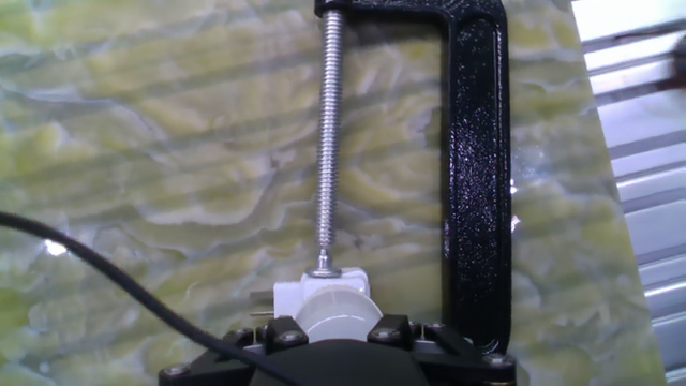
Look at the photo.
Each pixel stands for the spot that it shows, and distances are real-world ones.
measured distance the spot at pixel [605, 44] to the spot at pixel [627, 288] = 0.174 metres
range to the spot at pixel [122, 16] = 0.342 metres
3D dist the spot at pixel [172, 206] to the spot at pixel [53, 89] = 0.116 metres
